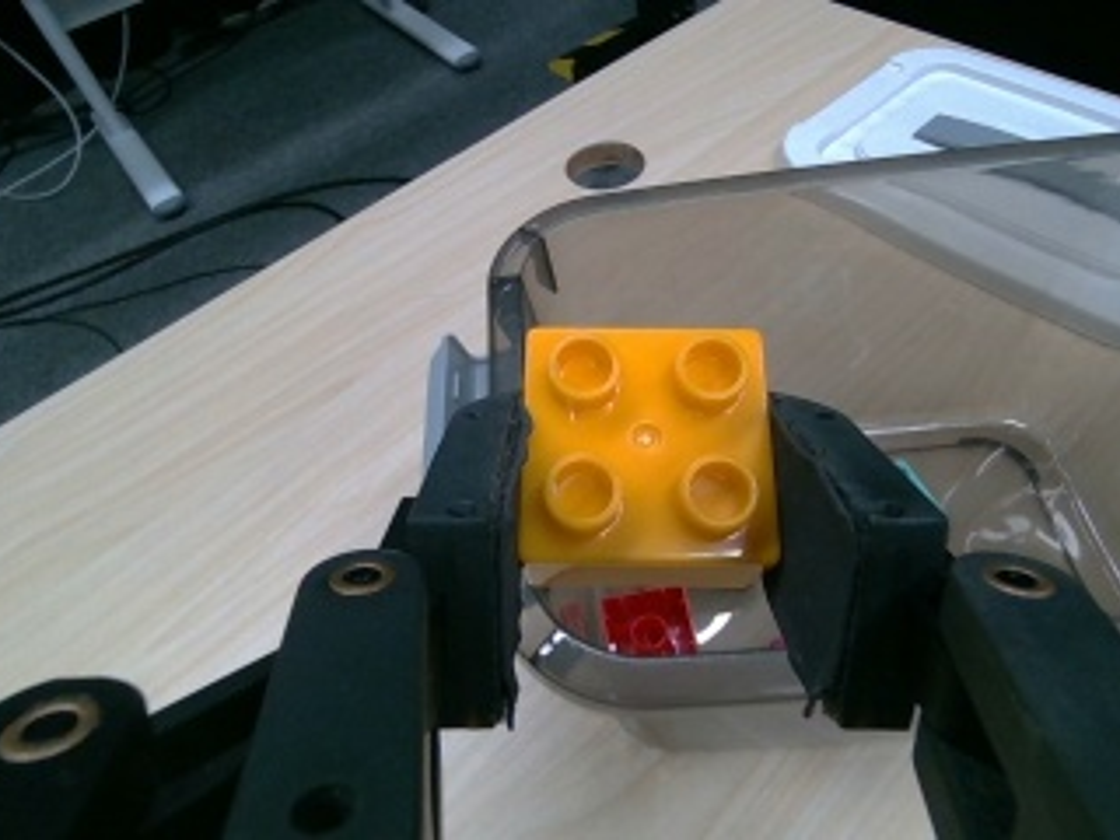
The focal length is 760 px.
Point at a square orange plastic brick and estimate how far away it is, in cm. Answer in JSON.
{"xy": [645, 477], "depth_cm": 9.9}
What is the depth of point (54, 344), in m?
1.355
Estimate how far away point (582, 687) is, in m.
0.159
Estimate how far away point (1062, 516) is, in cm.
30.3
